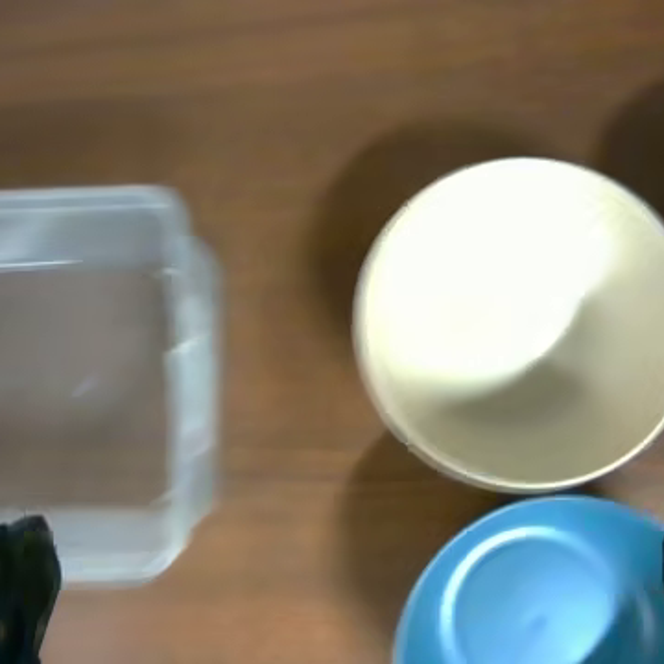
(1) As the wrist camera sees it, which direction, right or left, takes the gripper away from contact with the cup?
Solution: left
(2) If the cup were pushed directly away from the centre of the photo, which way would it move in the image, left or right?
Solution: right
